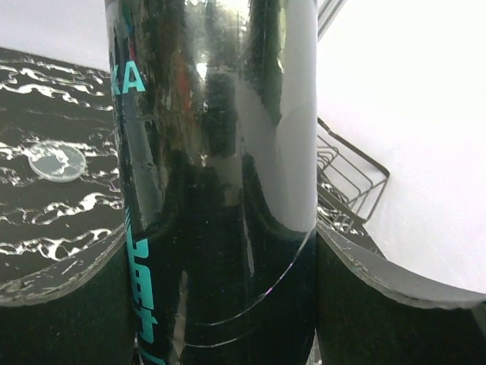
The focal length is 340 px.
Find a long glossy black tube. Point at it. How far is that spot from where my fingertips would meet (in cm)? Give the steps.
Where the fingertips would meet: at (227, 226), depth ≈ 14.9 cm
Long glossy black tube: at (213, 48), depth ≈ 8.6 cm
Ahead = object depth − fingertip depth = 8.6 − 14.9 = -6.3 cm
Right of the fingertips ≈ -0.3 cm
Down from the fingertips ≈ -5.3 cm
Distance = √(ahead² + right² + down²) = √((-6.3)² + (-0.3)² + (-5.3)²) = 8.2 cm
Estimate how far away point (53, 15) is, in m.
0.56
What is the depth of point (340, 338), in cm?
10.4
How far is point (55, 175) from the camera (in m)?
0.41
